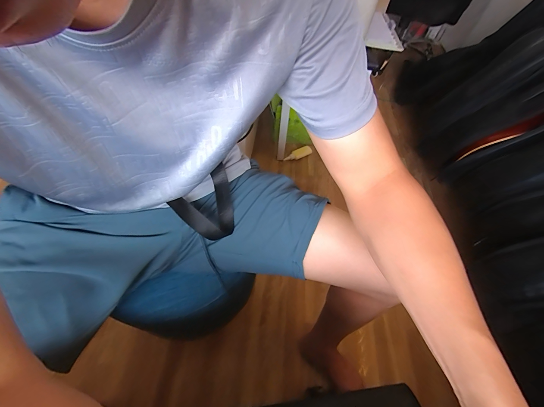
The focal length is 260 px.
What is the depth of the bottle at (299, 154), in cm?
126.3
